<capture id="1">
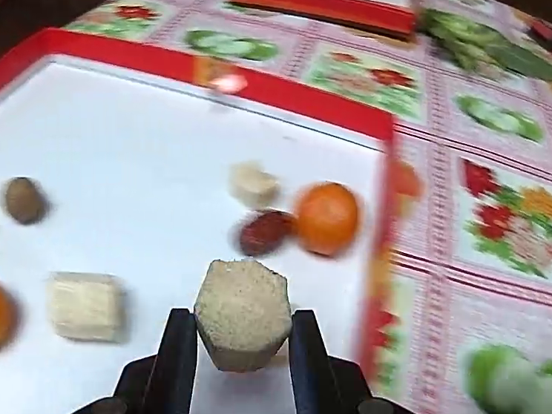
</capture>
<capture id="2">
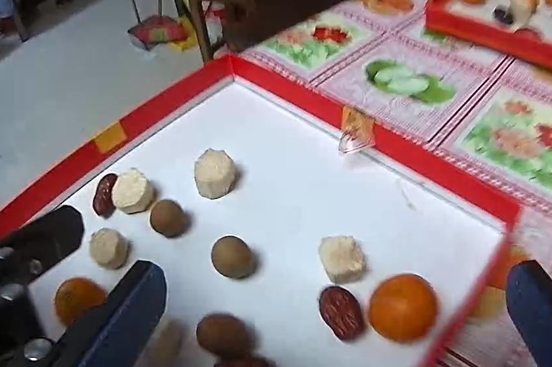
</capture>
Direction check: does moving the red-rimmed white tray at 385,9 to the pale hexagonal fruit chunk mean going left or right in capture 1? left
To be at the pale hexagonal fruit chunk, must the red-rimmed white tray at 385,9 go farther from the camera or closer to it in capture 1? closer
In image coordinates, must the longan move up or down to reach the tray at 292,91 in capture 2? up
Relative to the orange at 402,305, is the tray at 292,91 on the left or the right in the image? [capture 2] left
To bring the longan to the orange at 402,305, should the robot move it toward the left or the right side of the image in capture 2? right
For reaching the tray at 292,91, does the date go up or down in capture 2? up
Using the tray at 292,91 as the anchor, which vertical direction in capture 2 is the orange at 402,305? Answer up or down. down
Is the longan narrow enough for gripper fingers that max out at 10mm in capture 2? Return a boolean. False
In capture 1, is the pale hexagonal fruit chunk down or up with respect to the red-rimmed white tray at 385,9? down
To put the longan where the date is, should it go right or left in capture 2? right
